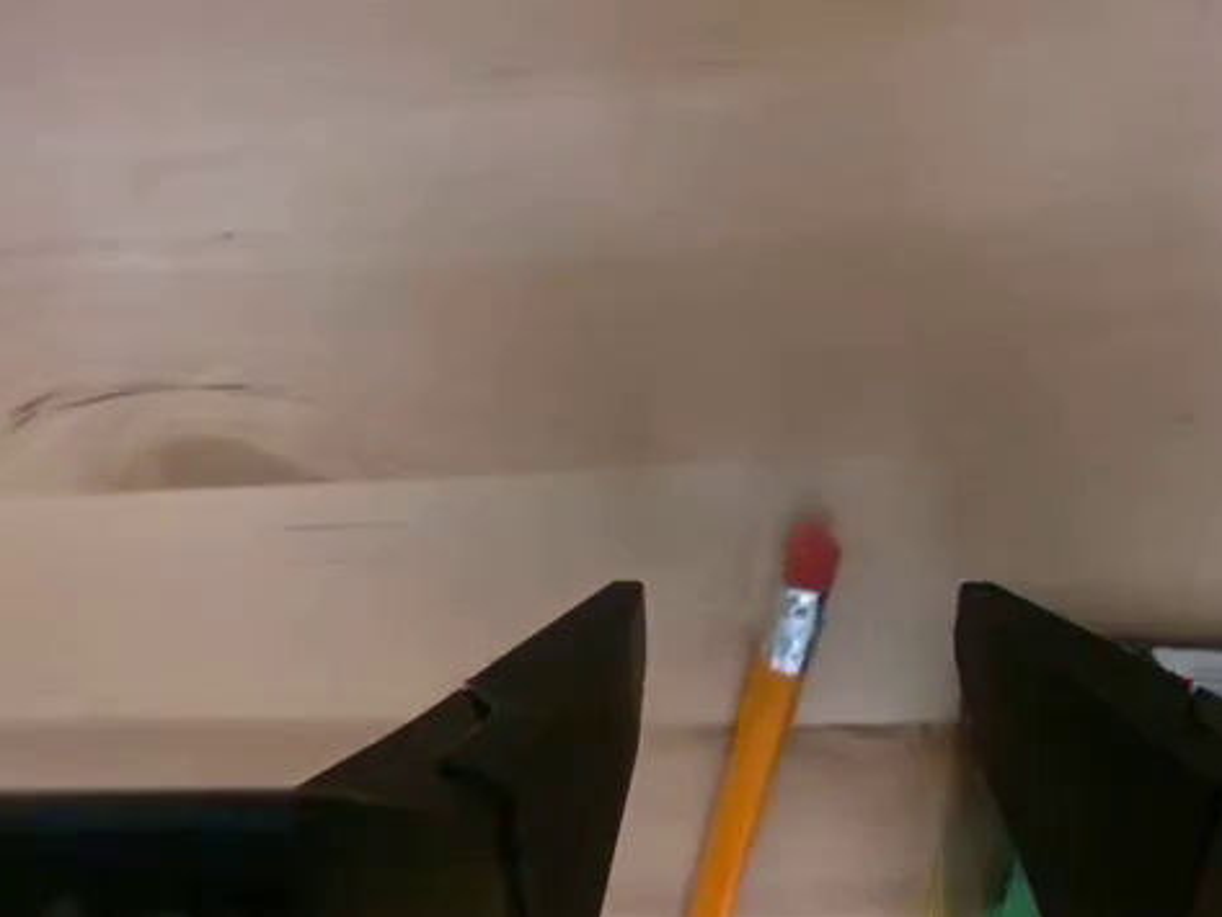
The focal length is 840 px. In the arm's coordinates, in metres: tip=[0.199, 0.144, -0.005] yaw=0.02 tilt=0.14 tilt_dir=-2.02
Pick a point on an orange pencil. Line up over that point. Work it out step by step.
Orange pencil: pixel (773, 703)
Where the gripper would land: (811, 555)
Error right in the image ≈ -0.005 m
Error up in the image ≈ -0.026 m
Image right, in the arm's axes = (cos(yaw), sin(yaw)) = (cos(0.02), sin(0.02)) = (1.000, 0.020)
Image up, in the arm's axes = (-sin(yaw), cos(yaw)) = (-0.020, 1.000)
Move = error right · image right + error up · image up = -0.005 · (1.000, 0.020) + (-0.026) · (-0.020, 1.000) = (-0.004, -0.026) m
Target = tip + move = (0.199, 0.144) + (-0.004, -0.026) = (0.195, 0.118) m
Length of the move = √((-0.004)² + (-0.026)²) = 0.026 m
Lined up before the move (within 0.02 m)? 0.026 ≥ 0.02, so no
